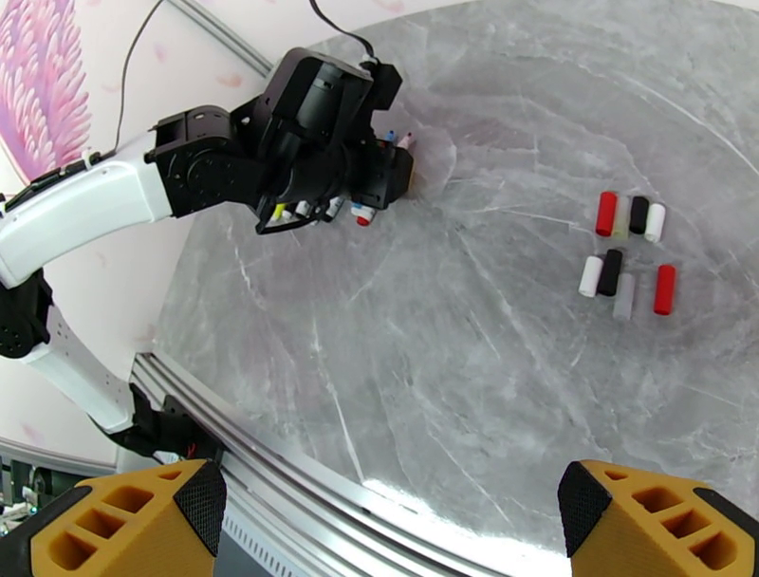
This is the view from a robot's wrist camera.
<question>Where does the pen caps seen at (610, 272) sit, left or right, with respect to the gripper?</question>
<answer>Going by the photo, right.</answer>
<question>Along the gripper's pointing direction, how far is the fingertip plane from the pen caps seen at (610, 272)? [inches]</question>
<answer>Roughly 8.1 inches ahead of the tips.</answer>
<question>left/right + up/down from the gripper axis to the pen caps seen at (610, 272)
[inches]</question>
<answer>Move 7.0 inches right and 1.4 inches down.</answer>
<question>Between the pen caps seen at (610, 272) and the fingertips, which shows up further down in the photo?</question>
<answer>The fingertips are further down in the photo.</answer>
